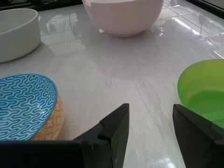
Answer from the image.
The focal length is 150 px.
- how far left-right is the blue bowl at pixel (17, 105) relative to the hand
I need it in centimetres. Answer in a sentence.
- Measured sideways from the fingers, the position of the blue bowl at pixel (17, 105) is 16.9 centimetres left.
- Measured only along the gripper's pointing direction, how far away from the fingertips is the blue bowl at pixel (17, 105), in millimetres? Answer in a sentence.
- Counting only the direction the gripper points, the blue bowl at pixel (17, 105) is ahead of the jaw tips by 84 millimetres.
